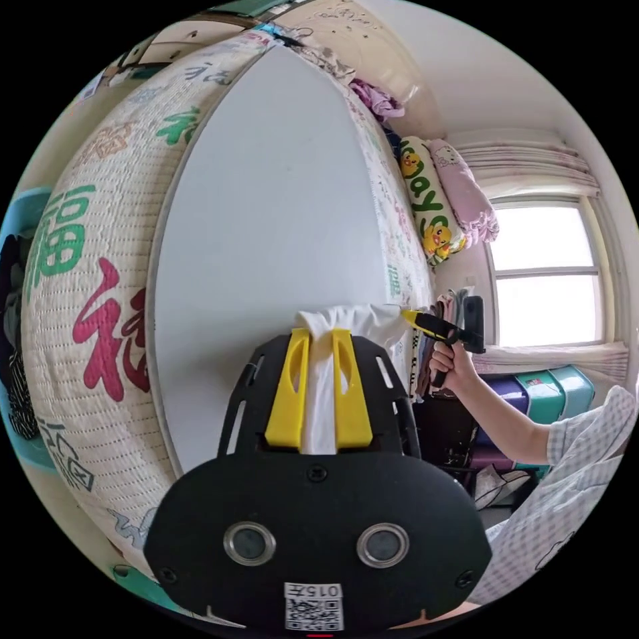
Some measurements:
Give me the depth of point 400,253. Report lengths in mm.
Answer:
Maybe 569 mm.
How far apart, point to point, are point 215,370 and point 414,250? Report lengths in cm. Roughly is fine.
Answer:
Just about 94 cm.
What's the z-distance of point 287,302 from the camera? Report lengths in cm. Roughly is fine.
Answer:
The camera is 19 cm from point 287,302.
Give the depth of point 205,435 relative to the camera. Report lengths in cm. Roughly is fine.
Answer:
Looks like 11 cm.
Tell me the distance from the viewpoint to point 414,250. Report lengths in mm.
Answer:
I'd estimate 800 mm.
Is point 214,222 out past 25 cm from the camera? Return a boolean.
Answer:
false
